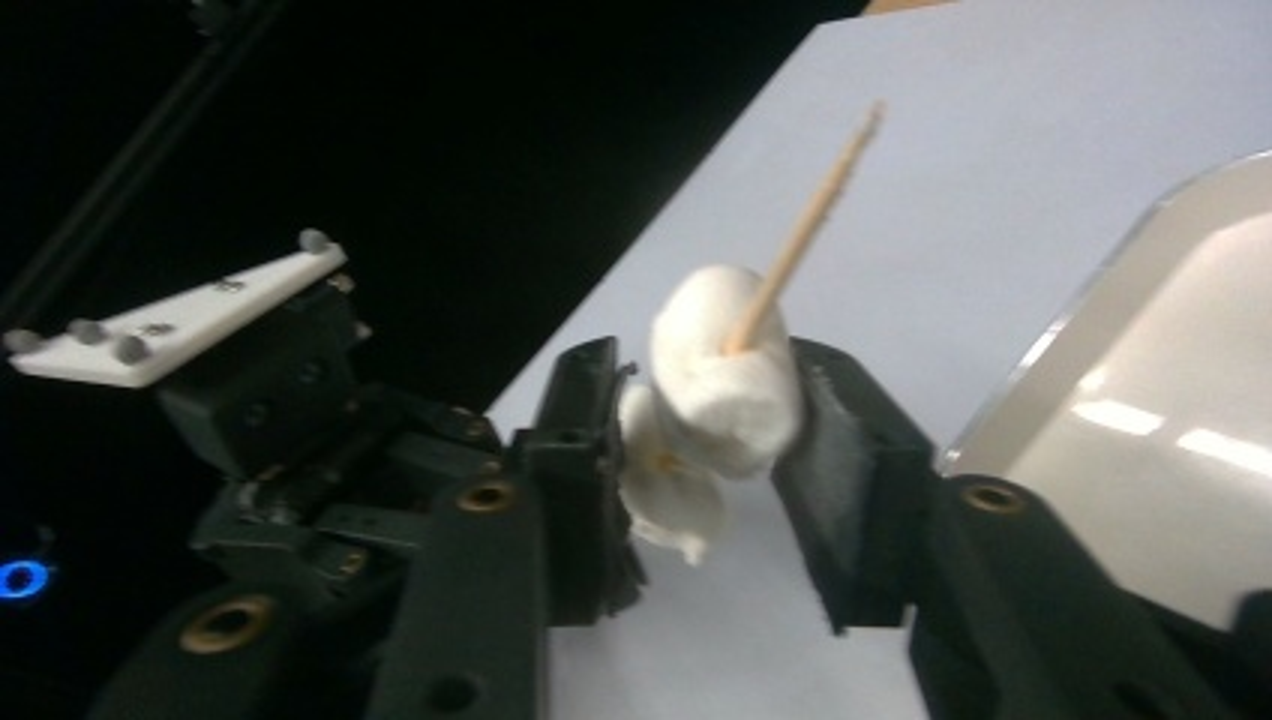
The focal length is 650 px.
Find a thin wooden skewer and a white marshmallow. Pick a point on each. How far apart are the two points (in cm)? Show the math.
Thin wooden skewer: at (739, 337), depth ≈ 9.2 cm
White marshmallow: at (730, 400), depth ≈ 8.9 cm
Gap across the image ≈ 0.9 cm
Depth gap = 9.2 − 8.9 = 0.3 cm
Total distance = √(gap across the image² + depth gap²) = √(0.9² + 0.3²) = 0.9 cm
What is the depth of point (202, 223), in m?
0.860
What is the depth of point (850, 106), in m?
0.388
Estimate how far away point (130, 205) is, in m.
0.828
